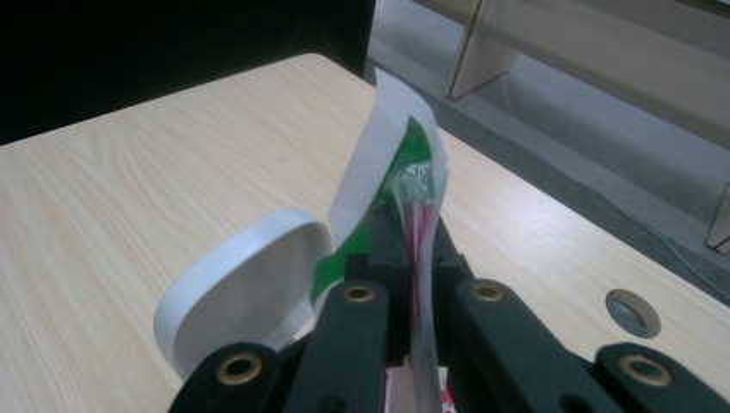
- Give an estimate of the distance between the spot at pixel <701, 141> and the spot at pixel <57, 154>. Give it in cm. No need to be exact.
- 250 centimeters.
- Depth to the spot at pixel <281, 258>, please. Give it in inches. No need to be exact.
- 6 inches.
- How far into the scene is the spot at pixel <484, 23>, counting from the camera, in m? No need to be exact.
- 1.55 meters.
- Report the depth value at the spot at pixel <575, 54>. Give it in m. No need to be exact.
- 1.38 meters.
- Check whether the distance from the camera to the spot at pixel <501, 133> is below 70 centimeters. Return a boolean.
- False
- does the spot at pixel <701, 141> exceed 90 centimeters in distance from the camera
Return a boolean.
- True
